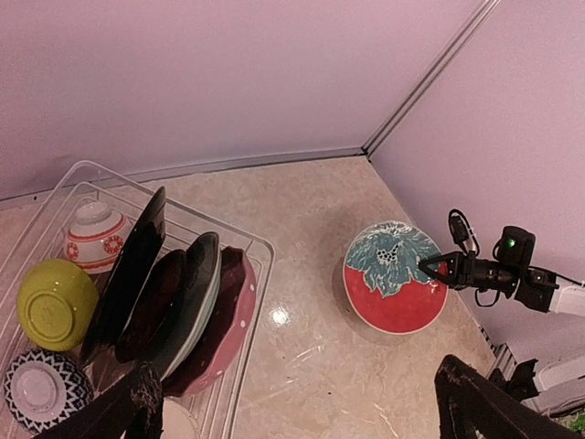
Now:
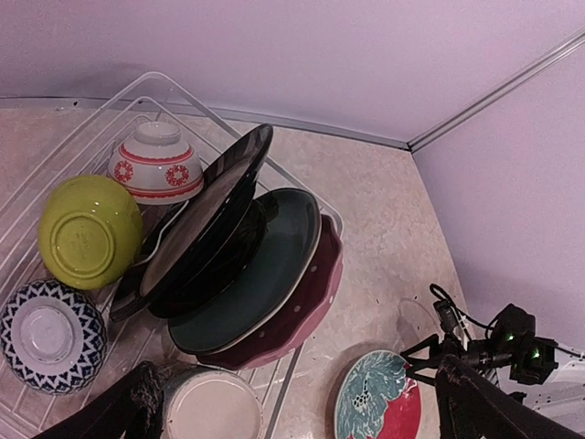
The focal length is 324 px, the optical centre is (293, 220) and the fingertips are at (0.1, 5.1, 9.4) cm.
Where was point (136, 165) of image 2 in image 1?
[80, 244]
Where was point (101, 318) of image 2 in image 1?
[83, 373]
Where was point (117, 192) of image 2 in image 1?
[68, 269]
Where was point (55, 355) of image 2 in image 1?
[45, 404]
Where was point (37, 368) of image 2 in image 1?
[34, 417]
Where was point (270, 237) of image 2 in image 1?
[199, 277]
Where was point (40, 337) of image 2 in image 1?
[32, 393]
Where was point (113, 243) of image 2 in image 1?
[71, 310]
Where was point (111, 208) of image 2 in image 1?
[64, 284]
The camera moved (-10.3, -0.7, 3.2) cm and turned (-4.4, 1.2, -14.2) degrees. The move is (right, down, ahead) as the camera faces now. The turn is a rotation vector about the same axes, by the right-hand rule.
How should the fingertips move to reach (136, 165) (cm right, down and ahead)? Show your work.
Same point in image 1: (80, 244)
Lens distortion: too large to triangulate
Depth by eye ≈ 28.8 cm
Right of the camera ≈ -15.3 cm
Down from the camera ≈ -5.3 cm
From the fingertips = (right, down, depth) − fingertips = (-15.3, -5.3, 28.8) − (0.1, 5.1, 9.4) = (-15.4, -10.4, 19.4) cm
Between the fingers? no
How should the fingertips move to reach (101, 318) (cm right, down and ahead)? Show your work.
Same point in image 1: (83, 373)
Lens distortion: too large to triangulate
Depth by eye ≈ 27.0 cm
Right of the camera ≈ -18.9 cm
Down from the camera ≈ 9.7 cm
From the fingertips = (right, down, depth) − fingertips = (-18.9, 9.7, 27.0) − (0.1, 5.1, 9.4) = (-19.0, 4.6, 17.6) cm
Between the fingers? no
